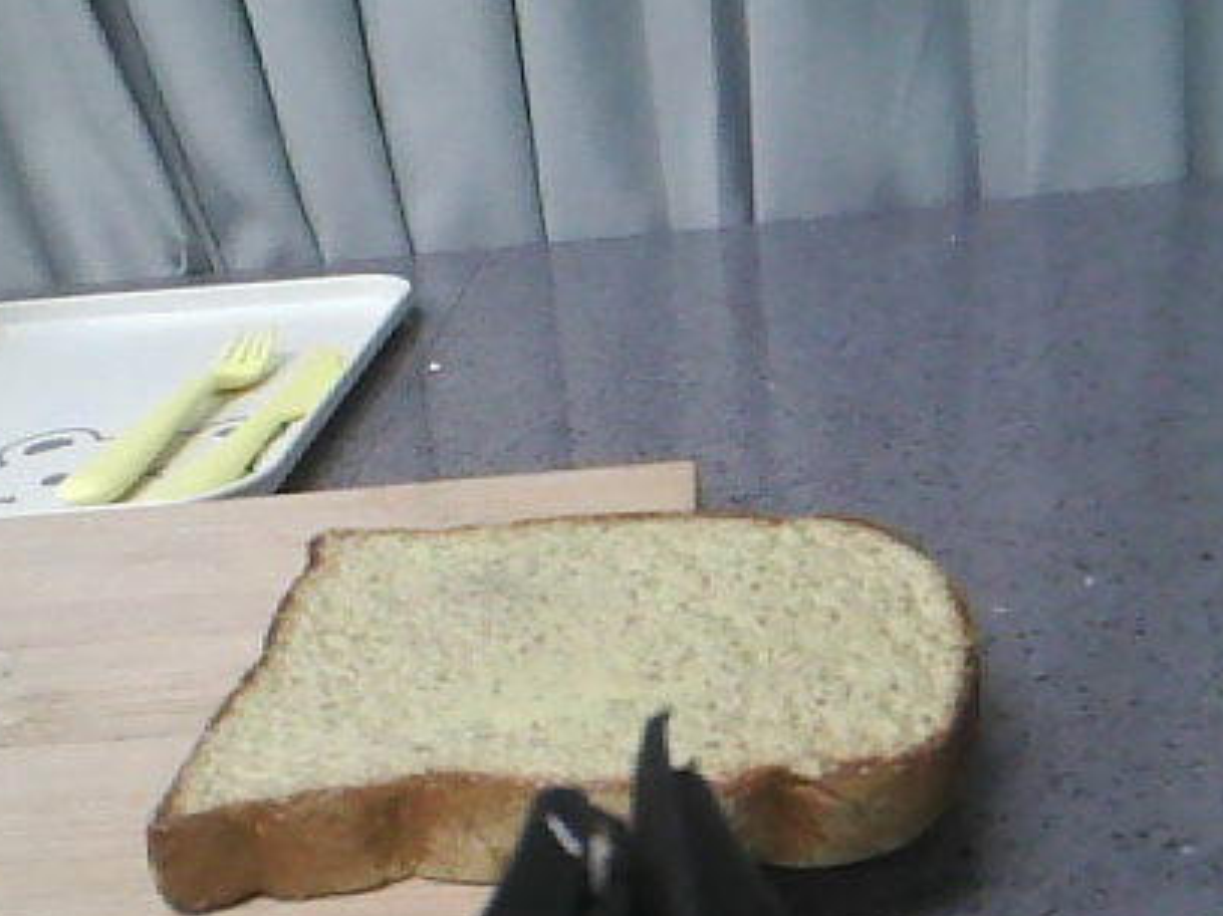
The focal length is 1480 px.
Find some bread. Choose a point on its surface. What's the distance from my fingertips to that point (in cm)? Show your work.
Where the fingertips would meet: at (634, 896), depth ~ 11.7 cm
Bread: at (606, 673), depth ~ 27.4 cm
Forward = object depth - fingertip depth = 27.4 - 11.7 = 15.7 cm
Right of the fingertips ~ -0.1 cm
Down from the fingertips ~ 0.2 cm
Straight-line distance = sqrt(forward**2 + right**2 + down**2) = sqrt(15.7**2 + (-0.1)**2 + 0.2**2) = 15.7 cm
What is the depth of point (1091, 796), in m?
0.279
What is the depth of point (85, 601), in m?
0.372
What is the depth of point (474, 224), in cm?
77.1
